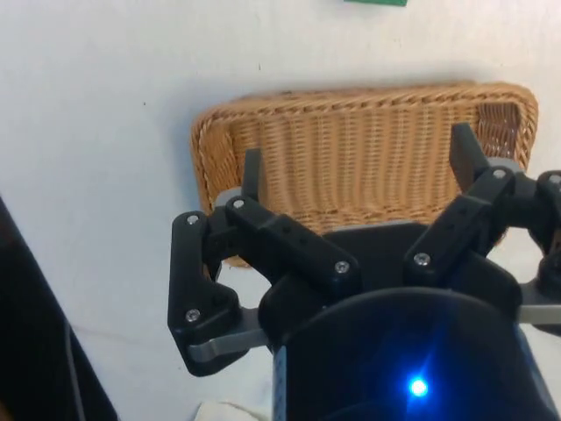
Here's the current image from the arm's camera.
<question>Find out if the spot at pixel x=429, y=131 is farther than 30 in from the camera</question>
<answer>no</answer>
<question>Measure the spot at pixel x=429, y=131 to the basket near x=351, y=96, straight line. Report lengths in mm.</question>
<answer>around 115 mm</answer>
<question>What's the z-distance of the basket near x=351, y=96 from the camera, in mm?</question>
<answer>around 443 mm</answer>
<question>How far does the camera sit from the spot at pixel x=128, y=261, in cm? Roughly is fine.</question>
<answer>around 63 cm</answer>
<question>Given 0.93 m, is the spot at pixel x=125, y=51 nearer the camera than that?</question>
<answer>yes</answer>
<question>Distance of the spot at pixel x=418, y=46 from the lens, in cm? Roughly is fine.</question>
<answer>around 48 cm</answer>
